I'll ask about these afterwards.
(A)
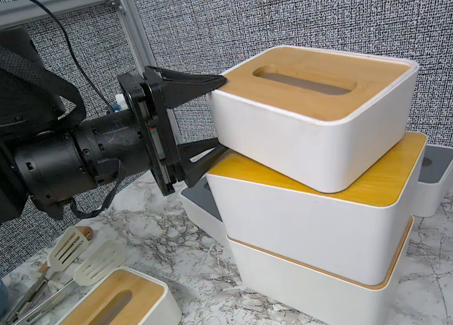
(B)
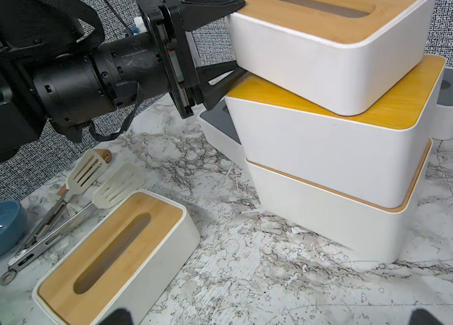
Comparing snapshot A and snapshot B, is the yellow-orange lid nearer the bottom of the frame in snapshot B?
no
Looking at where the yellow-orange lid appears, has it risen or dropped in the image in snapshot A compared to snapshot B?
dropped
